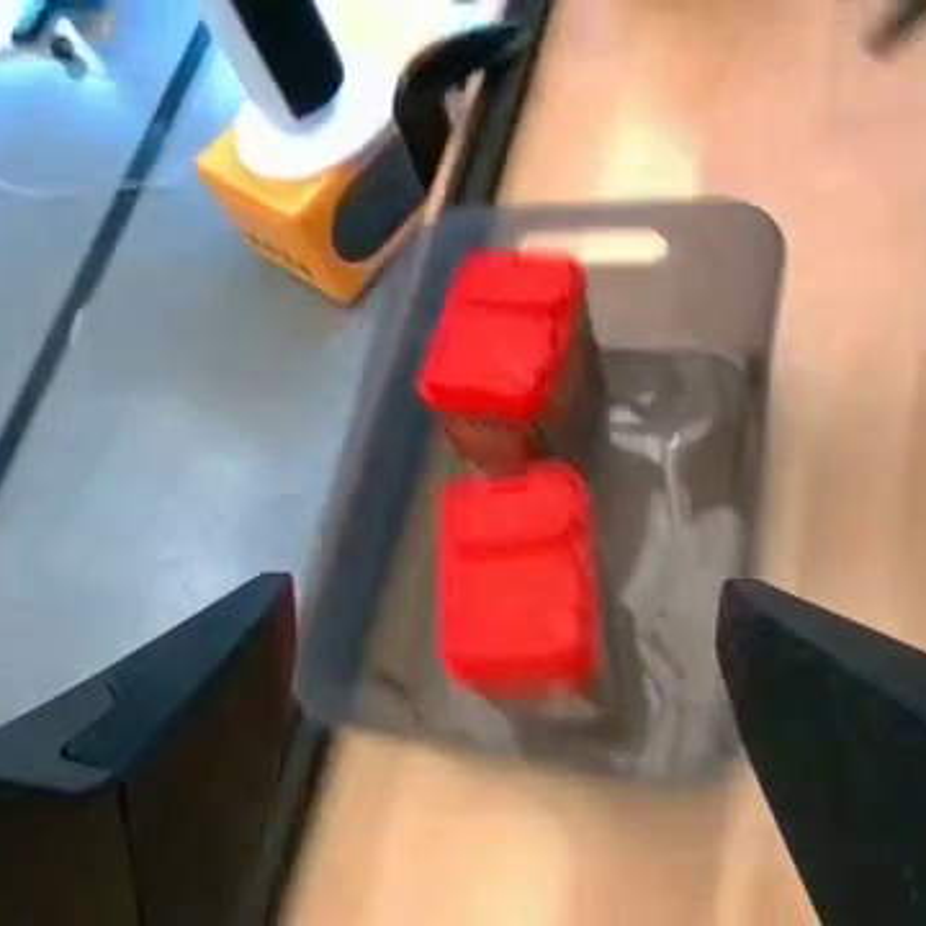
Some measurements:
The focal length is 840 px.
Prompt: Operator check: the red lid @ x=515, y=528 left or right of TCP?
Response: right

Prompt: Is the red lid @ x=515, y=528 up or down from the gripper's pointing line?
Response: down

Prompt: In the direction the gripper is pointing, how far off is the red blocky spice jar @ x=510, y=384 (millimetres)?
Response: 170 millimetres

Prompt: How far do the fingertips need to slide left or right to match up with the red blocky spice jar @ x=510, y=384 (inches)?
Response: right 0.9 inches

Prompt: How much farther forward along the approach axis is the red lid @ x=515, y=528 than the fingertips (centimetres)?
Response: 13.4 centimetres

